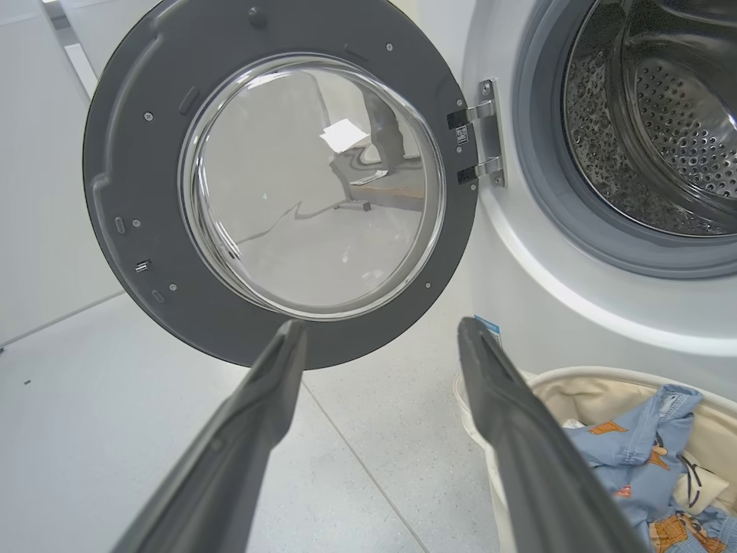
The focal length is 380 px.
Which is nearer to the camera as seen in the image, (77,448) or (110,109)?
(110,109)

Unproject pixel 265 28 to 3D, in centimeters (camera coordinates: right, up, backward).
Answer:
(-10.4, 25.0, -37.8)

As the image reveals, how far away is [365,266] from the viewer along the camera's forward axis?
49.1 cm

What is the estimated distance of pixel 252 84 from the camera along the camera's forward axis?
0.39 m

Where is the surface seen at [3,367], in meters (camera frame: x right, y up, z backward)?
(-1.564, -0.390, -1.613)

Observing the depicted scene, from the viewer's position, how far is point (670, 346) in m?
0.41

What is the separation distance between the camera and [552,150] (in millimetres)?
499

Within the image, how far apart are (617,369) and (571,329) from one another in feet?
0.32

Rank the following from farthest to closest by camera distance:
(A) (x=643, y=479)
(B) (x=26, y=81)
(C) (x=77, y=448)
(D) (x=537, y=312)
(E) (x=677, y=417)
(B) (x=26, y=81) > (C) (x=77, y=448) > (D) (x=537, y=312) > (E) (x=677, y=417) > (A) (x=643, y=479)

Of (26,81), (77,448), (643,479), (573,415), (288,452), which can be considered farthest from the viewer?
(26,81)

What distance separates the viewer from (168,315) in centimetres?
43.1

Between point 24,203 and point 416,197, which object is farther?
point 24,203

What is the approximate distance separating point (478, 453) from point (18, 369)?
1857 millimetres

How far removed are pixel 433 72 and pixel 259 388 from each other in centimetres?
47.7

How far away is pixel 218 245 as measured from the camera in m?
0.42

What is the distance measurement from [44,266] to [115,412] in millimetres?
1022

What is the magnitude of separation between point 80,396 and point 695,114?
1718mm

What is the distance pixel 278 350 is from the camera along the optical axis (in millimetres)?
95

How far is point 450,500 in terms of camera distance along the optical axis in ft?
1.86

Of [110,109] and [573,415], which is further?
[573,415]

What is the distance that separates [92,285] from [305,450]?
1.61 meters

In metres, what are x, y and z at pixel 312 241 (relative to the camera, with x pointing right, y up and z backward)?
(-0.068, 0.042, -0.458)

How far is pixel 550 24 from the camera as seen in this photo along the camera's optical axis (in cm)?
38.8
